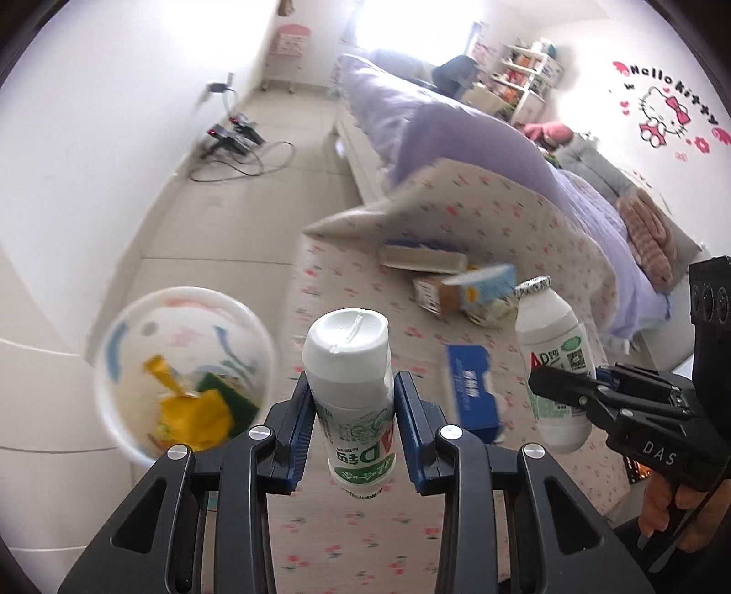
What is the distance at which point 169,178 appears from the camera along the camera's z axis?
2.317 ft

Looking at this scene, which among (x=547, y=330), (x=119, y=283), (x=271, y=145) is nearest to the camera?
(x=547, y=330)

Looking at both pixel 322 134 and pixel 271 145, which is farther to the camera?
pixel 322 134

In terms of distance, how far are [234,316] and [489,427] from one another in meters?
0.28

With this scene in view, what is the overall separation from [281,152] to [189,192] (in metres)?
0.54

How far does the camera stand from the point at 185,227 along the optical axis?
2.376 feet

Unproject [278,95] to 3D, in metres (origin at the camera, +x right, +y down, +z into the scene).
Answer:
(-0.714, -1.931, 1.937)

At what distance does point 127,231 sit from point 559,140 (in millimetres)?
2895

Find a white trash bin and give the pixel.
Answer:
(114, 347)

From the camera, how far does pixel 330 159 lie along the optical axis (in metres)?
1.25

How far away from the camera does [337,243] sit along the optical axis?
348mm

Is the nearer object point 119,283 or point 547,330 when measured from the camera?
point 547,330

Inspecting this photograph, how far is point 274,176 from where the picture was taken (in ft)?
3.35

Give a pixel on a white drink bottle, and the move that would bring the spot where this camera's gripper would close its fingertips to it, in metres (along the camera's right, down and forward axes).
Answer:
(350,360), offset (-0.002, -0.019, -0.048)

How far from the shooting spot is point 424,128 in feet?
0.97

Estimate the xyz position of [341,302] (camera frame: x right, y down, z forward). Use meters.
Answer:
(-0.017, -0.006, 0.294)

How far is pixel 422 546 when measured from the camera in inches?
6.55

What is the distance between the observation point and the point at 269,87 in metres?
2.07

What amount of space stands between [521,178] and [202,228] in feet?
2.71
